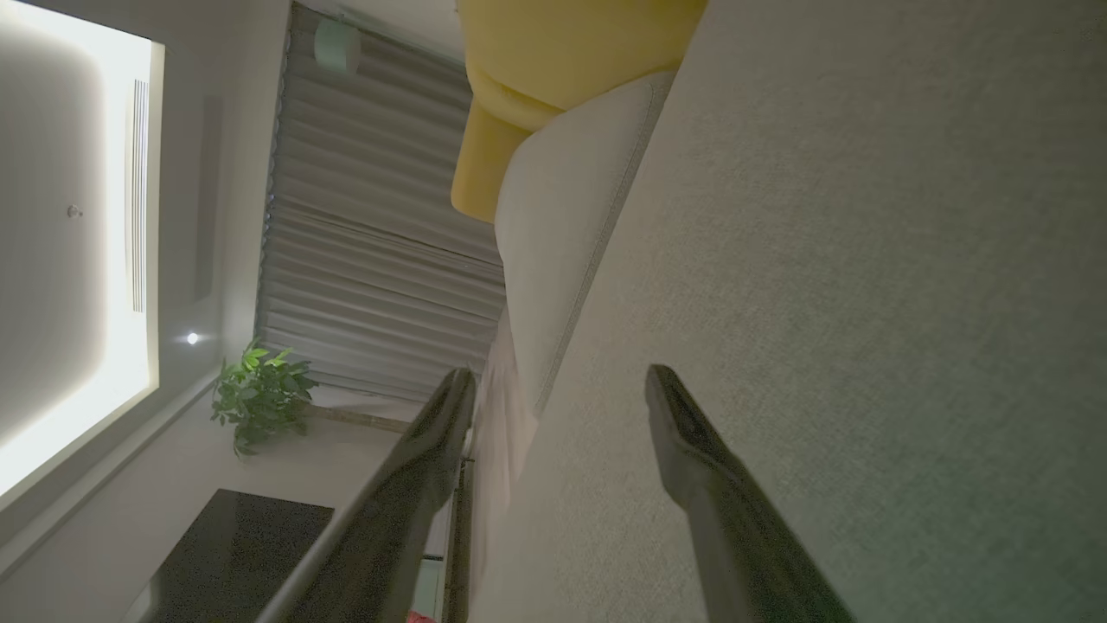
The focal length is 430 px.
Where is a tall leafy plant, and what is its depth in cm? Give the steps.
Position in the image: (259, 399)
Opposite edges: (250, 454), (272, 357)
Size in pixels = √((272 - 250)² + (454 - 357)²) = 99 px
True size ≈ 72.9 cm
Distance = focal length × true size / size in pixels = 430 × 72.9 / 99 = 316.6 cm
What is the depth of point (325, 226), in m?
3.50
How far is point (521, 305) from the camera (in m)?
0.83
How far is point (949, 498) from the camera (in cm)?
10.4
